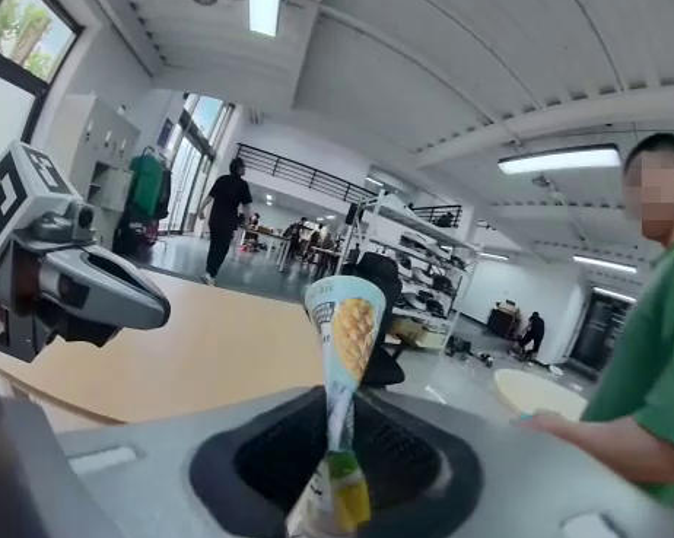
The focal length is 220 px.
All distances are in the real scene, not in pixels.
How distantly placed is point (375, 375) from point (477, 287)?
5476 mm

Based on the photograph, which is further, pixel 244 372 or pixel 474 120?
pixel 474 120

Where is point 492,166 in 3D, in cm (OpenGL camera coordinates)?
(198.1, 133.7, -234.8)

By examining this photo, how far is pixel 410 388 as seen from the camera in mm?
1997

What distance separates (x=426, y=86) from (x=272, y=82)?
1.743 meters

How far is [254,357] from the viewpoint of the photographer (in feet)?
2.259

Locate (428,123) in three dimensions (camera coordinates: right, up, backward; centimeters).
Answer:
(99.9, 163.5, -210.8)

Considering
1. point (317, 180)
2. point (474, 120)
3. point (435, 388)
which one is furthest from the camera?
point (317, 180)

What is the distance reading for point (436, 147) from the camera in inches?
95.26

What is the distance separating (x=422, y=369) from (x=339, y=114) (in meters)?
3.394

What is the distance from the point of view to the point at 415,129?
2.309m

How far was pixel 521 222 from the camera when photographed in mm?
3359

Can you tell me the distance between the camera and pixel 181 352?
1.907 feet

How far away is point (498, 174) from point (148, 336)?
3666 mm

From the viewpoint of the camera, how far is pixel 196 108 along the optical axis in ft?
11.293

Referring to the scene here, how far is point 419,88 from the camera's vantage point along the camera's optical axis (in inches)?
64.33

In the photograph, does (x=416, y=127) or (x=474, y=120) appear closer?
(x=474, y=120)

